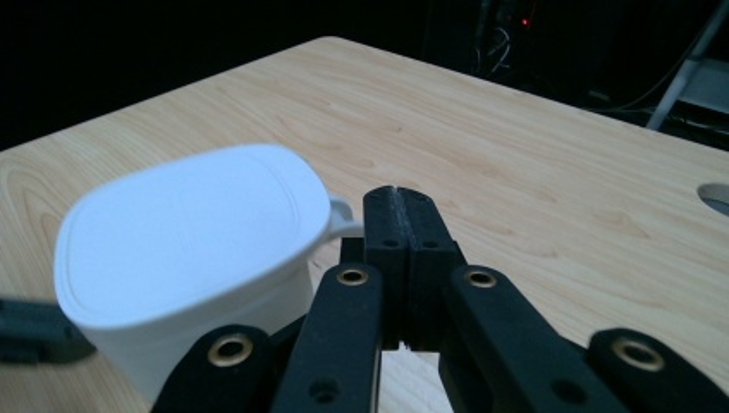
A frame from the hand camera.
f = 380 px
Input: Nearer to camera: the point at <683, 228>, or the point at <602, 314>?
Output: The point at <602, 314>, I think.
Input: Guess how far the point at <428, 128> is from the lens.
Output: Close to 40.5 cm.
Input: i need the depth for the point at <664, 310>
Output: It's about 24.0 cm away.
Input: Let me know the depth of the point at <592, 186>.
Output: Roughly 33.2 cm from the viewpoint.
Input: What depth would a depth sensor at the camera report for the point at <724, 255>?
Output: 27.4 cm.
